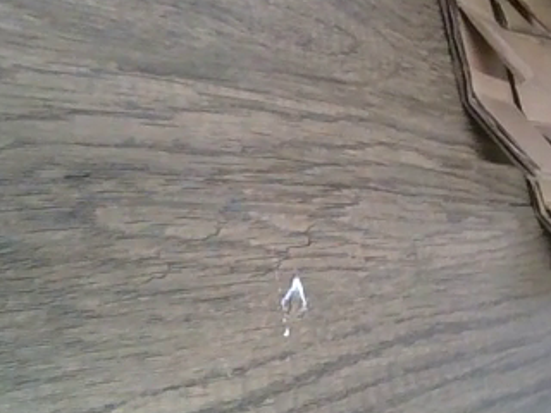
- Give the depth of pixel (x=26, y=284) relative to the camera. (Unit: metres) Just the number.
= 0.180
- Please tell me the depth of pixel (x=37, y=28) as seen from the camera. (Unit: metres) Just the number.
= 0.201
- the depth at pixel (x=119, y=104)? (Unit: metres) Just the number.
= 0.216
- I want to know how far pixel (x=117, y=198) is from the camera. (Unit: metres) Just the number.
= 0.206
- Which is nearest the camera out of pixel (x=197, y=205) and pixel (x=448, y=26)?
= pixel (x=197, y=205)
